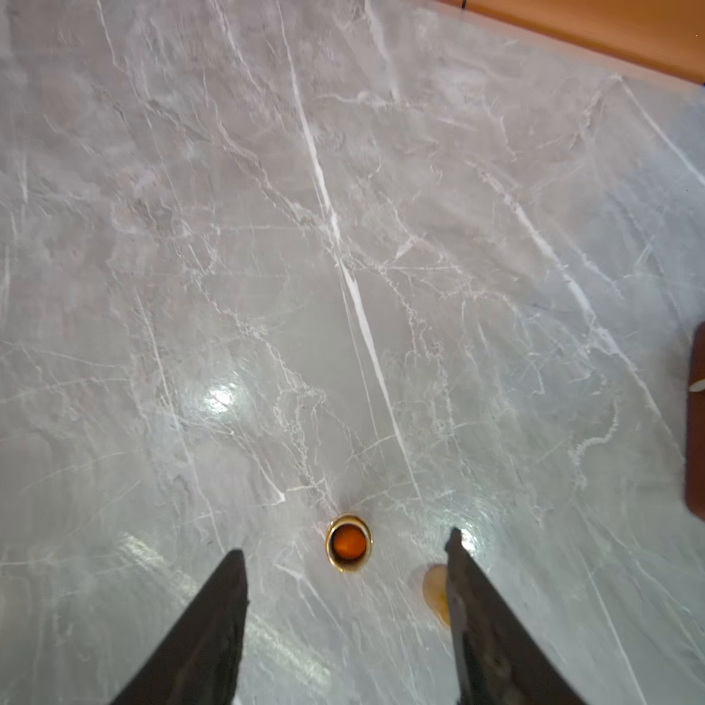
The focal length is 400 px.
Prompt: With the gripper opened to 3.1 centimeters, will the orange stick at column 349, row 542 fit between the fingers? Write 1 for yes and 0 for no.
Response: 1

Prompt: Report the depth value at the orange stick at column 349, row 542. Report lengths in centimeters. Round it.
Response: 14 centimeters

